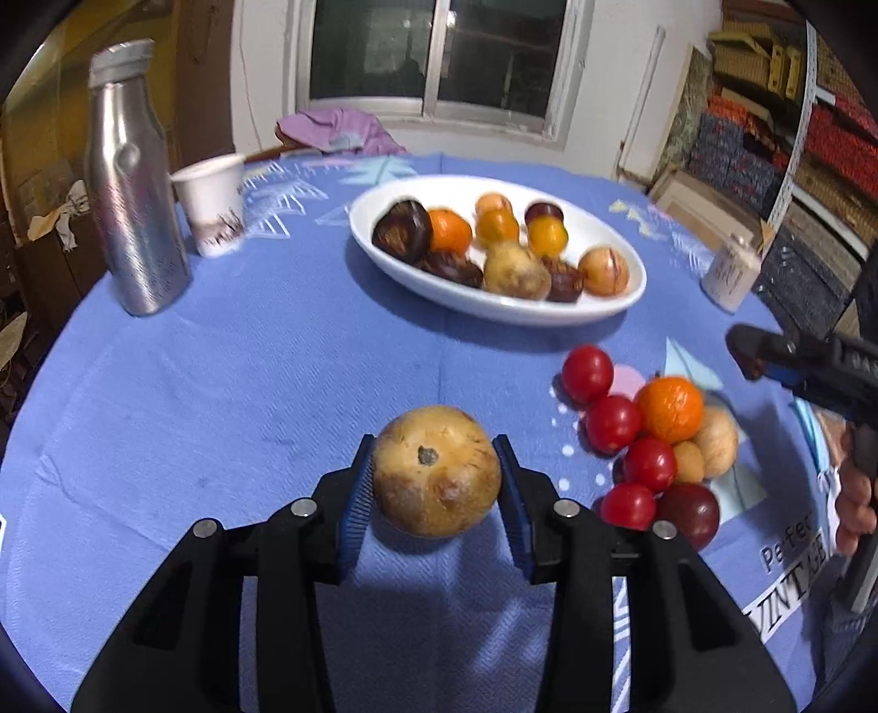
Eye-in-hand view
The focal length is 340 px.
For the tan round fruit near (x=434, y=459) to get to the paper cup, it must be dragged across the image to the left.
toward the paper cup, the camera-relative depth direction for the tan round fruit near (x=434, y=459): farther
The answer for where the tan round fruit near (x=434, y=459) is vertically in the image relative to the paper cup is down.
